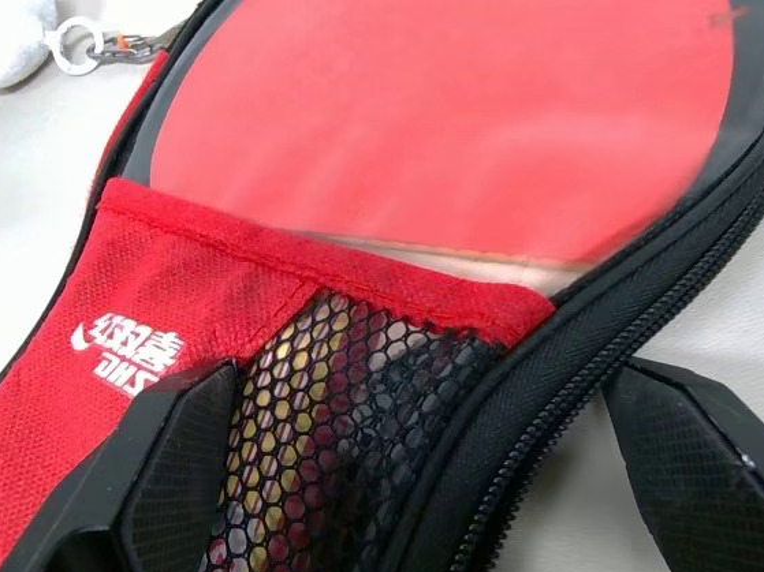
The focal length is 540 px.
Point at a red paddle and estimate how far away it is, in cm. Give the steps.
Position in the image: (451, 122)
Edge pixels: (160, 132), (716, 132)
Span in pixels = 716 − 160 = 556 px
True span ≈ 13.4 cm
Distance from the camera = focal length × true span ÷ span in pixels = 540 × 13.4 ÷ 556 = 13.0 cm
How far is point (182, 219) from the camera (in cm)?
12.5
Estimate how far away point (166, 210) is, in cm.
12.7
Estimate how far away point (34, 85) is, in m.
0.217
